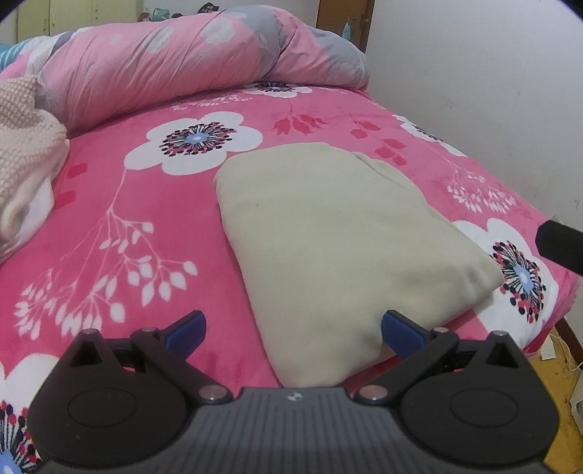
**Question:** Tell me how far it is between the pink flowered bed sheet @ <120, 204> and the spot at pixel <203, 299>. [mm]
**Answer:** About 193 millimetres apart.

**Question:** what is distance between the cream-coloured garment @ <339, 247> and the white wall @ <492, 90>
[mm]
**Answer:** My estimate is 1303 millimetres.

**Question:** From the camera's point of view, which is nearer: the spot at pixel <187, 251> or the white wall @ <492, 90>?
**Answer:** The spot at pixel <187, 251>, it seems.

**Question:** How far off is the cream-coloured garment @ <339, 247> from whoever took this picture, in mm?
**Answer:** Estimated at 184 millimetres.

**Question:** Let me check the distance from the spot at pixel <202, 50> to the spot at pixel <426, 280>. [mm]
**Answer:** It's about 664 millimetres.

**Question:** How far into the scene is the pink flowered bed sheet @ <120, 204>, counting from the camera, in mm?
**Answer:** Approximately 284 millimetres.

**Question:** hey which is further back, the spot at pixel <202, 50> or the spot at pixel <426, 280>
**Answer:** That would be the spot at pixel <202, 50>.

